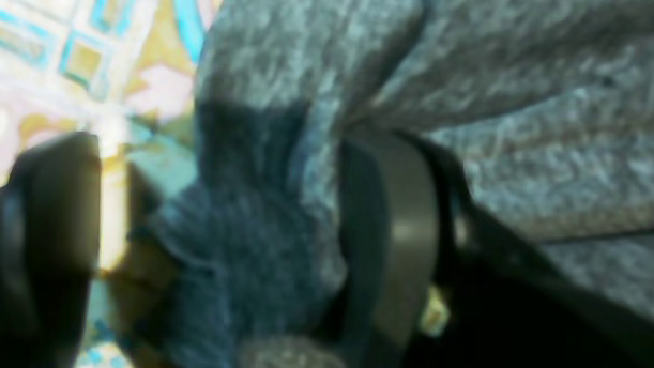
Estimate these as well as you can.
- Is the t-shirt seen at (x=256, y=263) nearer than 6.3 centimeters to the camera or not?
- no
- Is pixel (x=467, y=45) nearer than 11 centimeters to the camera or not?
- no
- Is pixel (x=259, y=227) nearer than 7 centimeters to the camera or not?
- no
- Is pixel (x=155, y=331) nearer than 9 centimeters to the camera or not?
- no
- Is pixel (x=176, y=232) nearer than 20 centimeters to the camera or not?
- yes
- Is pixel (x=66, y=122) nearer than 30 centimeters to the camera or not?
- yes
